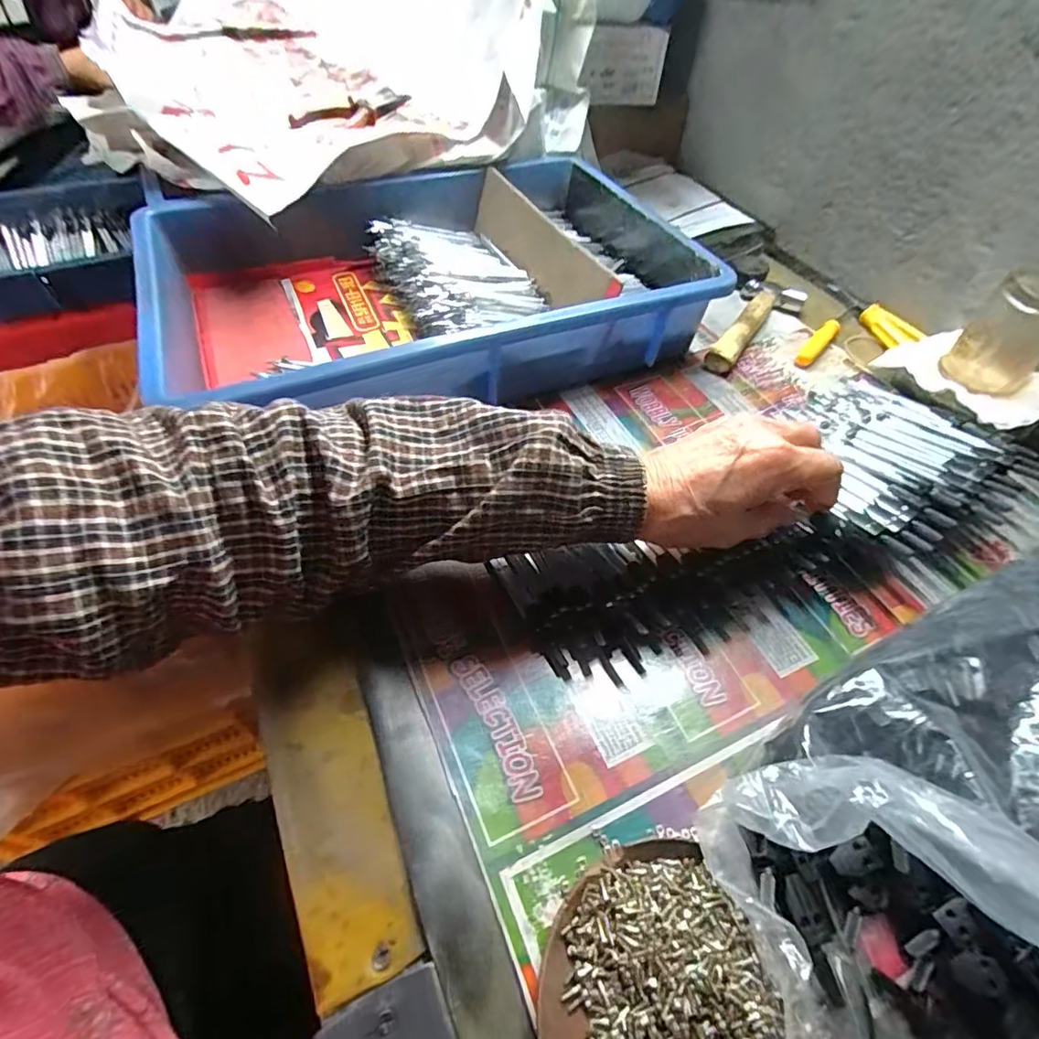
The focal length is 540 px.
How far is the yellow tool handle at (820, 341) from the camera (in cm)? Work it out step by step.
Edge pixels: (837, 320), (796, 366)
True size ≈ 5.7 cm
Apparent size = √((837 - 796)² + (366 - 320)²) = 62 px
Distance from the camera = focal length · true size / apparent size = 540 · 5.7 / 62 = 49.6 cm
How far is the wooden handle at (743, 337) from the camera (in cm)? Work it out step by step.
Edge pixels: (768, 290), (711, 372)
True size ≈ 9.4 cm
Apparent size = √((768 - 711)² + (372 - 290)²) = 100 px
Distance from the camera = focal length · true size / apparent size = 540 · 9.4 / 100 = 50.8 cm
